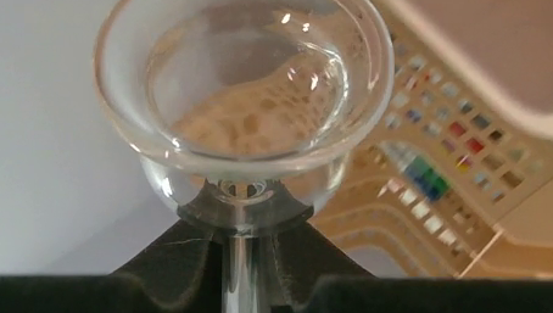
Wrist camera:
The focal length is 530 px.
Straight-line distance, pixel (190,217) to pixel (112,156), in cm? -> 57.7cm
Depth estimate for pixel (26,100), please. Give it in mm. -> 473mm
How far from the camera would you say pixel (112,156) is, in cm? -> 65.0cm
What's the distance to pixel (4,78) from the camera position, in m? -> 0.435m
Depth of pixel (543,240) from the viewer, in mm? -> 423mm
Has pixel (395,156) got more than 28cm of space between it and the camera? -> Yep
